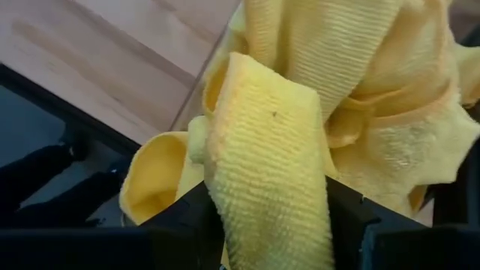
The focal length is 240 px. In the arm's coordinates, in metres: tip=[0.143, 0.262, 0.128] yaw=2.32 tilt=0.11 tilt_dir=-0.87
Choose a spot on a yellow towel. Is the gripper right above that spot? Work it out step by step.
Yellow towel: pixel (352, 71)
Going straight down, the gripper lands at: (268, 176)
Gap right in the image ≈ 0.039 m
Gap up in the image ≈ 0.043 m
Image right, in the arm's axes = (cos(yaw), sin(yaw)) = (cos(2.32), sin(2.32)) = (-0.681, 0.732)
Image up, in the arm's axes = (-sin(yaw), cos(yaw)) = (-0.732, -0.681)
Move = gap right * image right + gap up * image up = 0.039 * (-0.681, 0.732) + 0.043 * (-0.732, -0.681) = (-0.058, -0.001) m
New position = tip + move = (0.143, 0.262) + (-0.058, -0.001) = (0.085, 0.261) m
Length of the move = sqrt((-0.058)^2 + (-0.001)^2) = 0.058 m
Lined up (within 0.02 m)? 0.058 >= 0.02, so no
